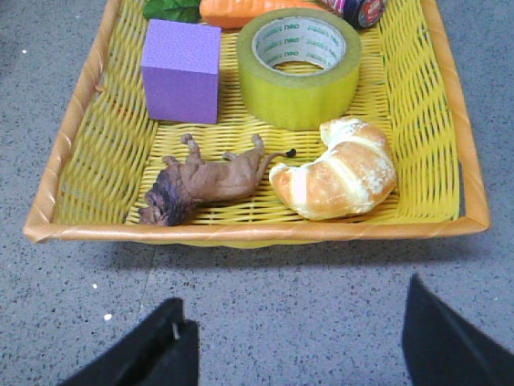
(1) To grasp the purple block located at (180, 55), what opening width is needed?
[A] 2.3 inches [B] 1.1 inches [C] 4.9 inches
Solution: A
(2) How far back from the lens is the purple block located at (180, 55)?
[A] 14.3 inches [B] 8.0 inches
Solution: A
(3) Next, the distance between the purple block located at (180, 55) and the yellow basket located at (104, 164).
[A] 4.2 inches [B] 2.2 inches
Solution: A
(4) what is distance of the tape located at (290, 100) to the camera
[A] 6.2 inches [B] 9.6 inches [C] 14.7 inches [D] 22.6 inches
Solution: C
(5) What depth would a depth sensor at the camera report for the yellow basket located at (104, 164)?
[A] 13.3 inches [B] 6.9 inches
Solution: A
